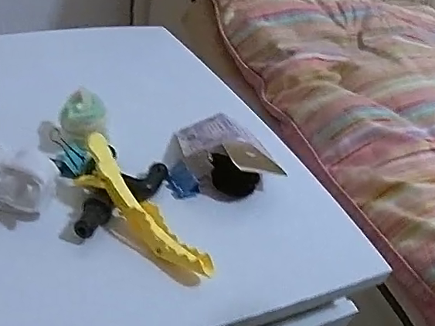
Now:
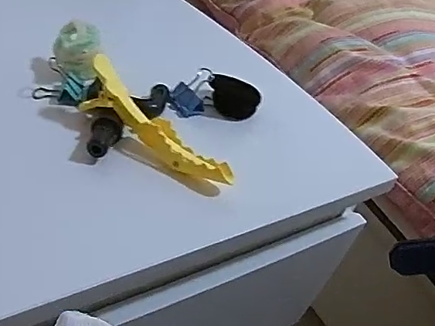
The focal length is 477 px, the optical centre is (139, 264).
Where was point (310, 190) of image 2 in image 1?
[295, 283]
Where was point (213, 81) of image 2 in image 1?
[213, 159]
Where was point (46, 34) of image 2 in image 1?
[55, 100]
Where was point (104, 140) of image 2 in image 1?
[91, 221]
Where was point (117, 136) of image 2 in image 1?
[107, 217]
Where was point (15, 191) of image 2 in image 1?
[1, 264]
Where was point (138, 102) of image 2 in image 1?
[132, 183]
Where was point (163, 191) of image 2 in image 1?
[143, 278]
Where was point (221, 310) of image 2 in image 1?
out of view
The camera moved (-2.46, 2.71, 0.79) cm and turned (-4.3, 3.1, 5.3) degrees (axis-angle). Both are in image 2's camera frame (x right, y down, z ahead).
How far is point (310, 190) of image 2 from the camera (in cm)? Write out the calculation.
Match in image 1: (295, 283)
Lens distortion: too large to triangulate
Depth by eye ≈ 27.0 cm
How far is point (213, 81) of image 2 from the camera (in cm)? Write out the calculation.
Match in image 1: (213, 159)
Lens distortion: too large to triangulate
Depth by eye ≈ 29.7 cm
